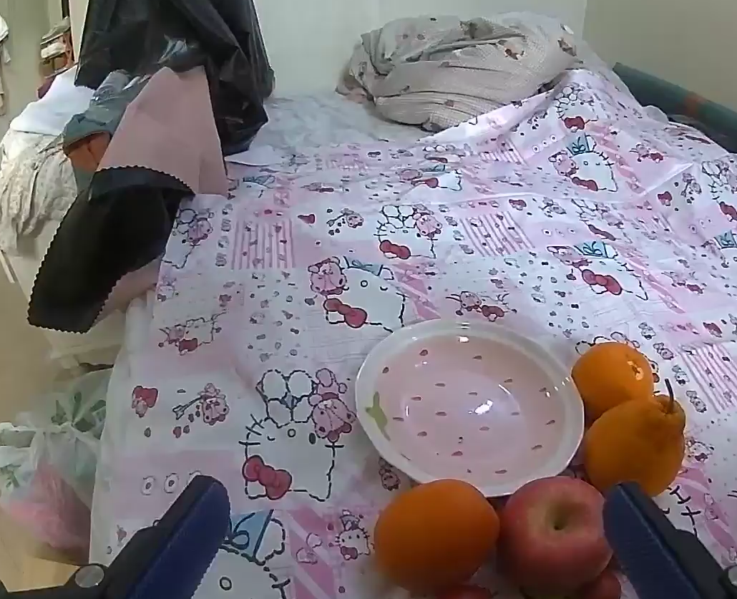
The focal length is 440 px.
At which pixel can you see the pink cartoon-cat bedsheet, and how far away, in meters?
(627, 240), 0.611 meters

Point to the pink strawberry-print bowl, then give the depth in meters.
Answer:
(383,383), 0.384 meters

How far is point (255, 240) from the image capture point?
574 mm

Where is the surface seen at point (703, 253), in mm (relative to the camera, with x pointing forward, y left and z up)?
(583, -554, 97)

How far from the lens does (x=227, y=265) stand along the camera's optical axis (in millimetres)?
534

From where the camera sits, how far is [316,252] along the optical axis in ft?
1.847

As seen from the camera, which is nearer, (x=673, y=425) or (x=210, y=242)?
(x=673, y=425)

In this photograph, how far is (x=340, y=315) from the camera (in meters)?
0.468

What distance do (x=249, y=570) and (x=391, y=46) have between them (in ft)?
4.421

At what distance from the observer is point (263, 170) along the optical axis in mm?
810

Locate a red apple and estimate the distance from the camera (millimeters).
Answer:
[555, 527], 230 millimeters

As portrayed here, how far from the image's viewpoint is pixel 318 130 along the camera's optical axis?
42.13 inches

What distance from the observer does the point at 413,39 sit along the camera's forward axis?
112.4 centimetres

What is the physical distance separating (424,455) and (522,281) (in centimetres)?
28.9

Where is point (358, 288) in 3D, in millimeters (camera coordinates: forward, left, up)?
(503, 12, 13)

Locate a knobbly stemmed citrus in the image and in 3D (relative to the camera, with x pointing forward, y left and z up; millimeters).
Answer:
[635,444], at (261, -190, -100)

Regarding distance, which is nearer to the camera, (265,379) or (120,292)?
(265,379)

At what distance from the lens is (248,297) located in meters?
0.484

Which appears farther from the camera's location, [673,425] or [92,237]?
[92,237]

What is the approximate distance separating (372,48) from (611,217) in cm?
97.5

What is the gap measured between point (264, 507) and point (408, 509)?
11.4 centimetres
